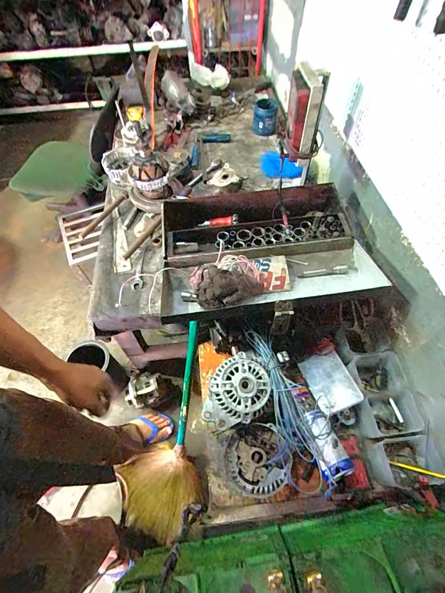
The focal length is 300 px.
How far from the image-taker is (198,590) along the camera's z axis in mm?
486

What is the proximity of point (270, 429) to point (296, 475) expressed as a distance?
0.13 m

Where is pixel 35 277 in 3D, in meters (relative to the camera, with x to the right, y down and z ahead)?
(-0.985, -0.099, 1.594)

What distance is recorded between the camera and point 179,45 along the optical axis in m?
1.90

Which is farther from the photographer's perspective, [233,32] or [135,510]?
[233,32]

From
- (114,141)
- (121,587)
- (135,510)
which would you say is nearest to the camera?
(121,587)

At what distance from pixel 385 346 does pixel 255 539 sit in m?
0.52

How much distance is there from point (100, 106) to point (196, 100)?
1452 millimetres

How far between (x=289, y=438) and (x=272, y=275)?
370mm

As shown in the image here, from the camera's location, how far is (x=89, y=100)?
7.686ft

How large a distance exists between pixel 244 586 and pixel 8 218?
6.744 feet

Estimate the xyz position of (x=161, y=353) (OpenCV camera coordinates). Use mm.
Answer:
(-241, 226, 1192)

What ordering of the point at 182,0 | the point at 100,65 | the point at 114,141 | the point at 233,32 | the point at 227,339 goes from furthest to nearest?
the point at 100,65, the point at 182,0, the point at 233,32, the point at 114,141, the point at 227,339

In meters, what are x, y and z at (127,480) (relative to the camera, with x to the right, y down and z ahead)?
(-0.348, 0.668, 1.101)

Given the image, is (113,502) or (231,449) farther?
(113,502)

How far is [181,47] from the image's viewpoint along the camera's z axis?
1.91m

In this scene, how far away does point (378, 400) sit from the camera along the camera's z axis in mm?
712

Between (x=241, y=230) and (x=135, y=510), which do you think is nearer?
(x=241, y=230)

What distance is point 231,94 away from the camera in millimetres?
1345

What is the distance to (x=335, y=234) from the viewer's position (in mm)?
777

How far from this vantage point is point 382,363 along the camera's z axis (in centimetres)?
73.7

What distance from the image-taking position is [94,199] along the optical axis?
1614mm

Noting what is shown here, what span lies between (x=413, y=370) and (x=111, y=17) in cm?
256.7
